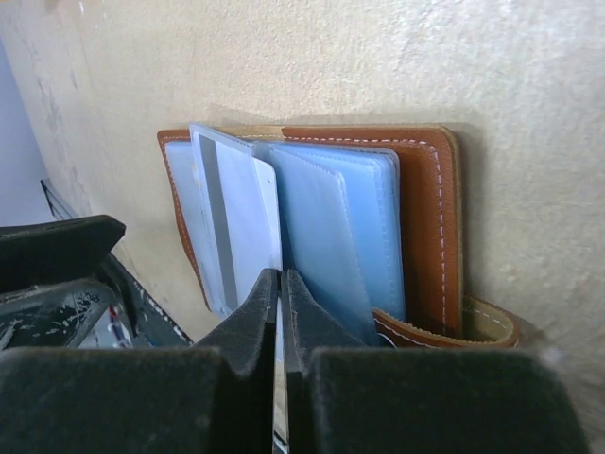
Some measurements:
So how far is the surface at (164,131) from the surface at (216,150)?
(A) 3.2cm
(B) 1.7cm
(C) 6.2cm
=> (C) 6.2cm
Of the surface at (185,313) and the surface at (164,131), which sits deeper in the scene?
(A) the surface at (164,131)
(B) the surface at (185,313)
=> (B) the surface at (185,313)
what depth is the surface at (317,65) at
(A) 7.5cm
(B) 11.4cm
=> (B) 11.4cm
What is the distance between the surface at (185,313) and the surface at (40,20), measured point to point?
(A) 27.6cm
(B) 43.8cm
=> (A) 27.6cm
Find the depth of the surface at (40,20).
(A) 57.8cm
(B) 19.4cm
(C) 33.5cm
(D) 11.2cm
=> (C) 33.5cm
When you look at this picture and think about how far things are from the camera, which would you say is nearer, the surface at (386,328) or the surface at (216,150)?
(A) the surface at (386,328)
(B) the surface at (216,150)
=> (A) the surface at (386,328)
Say the depth of the surface at (398,308).
(A) 69.2cm
(B) 10.7cm
(C) 37.2cm
(D) 20.0cm
=> (B) 10.7cm
